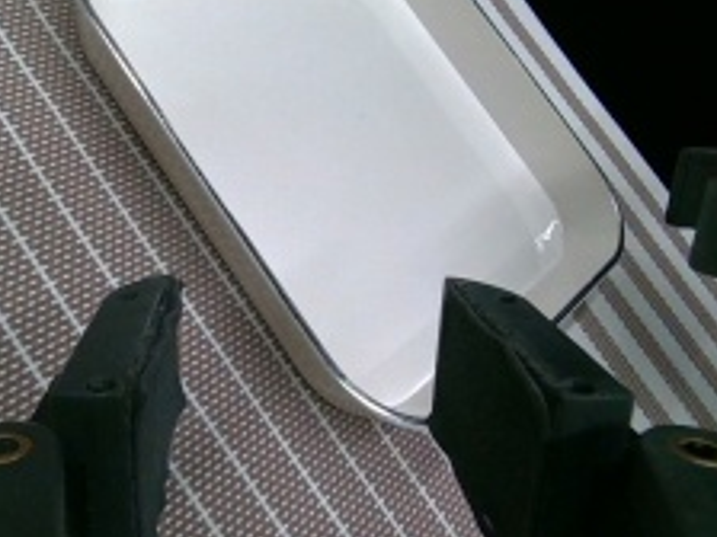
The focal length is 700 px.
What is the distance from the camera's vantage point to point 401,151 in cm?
22.8

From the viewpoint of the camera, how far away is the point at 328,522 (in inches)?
6.02

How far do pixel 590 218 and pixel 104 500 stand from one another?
220 mm

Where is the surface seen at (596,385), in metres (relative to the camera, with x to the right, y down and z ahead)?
(0.023, 0.011, 0.070)

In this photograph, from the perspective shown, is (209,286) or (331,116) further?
(331,116)

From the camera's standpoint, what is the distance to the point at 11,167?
0.143 metres

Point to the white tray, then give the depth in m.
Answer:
[344, 158], 0.210 m

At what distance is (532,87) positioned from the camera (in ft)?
0.884

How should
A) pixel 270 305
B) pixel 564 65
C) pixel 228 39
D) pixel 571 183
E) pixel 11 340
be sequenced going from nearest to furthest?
pixel 11 340 → pixel 270 305 → pixel 228 39 → pixel 571 183 → pixel 564 65

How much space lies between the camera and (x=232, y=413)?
0.150 metres

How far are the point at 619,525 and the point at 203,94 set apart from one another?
0.154 metres

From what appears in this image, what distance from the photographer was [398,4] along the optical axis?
266 millimetres

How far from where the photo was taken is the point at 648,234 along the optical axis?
11.81 inches

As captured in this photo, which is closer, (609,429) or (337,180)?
(609,429)

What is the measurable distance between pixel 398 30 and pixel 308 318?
5.14 inches

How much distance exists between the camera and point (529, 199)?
0.851 feet

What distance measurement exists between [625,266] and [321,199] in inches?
5.41

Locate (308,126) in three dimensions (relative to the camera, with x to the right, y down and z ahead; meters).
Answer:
(-0.015, -0.042, 0.207)
